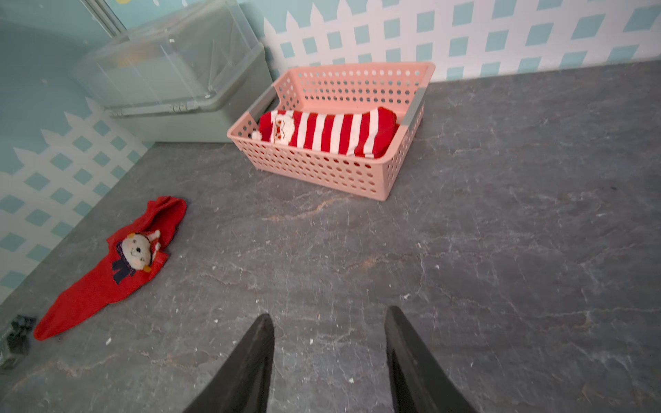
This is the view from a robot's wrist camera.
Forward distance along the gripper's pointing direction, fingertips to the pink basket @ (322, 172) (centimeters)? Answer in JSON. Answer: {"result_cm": 26.5}
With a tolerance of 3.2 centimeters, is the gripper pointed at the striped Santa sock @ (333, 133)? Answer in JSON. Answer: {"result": true}
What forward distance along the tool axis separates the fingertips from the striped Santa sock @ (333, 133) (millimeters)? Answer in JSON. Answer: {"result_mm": 324}
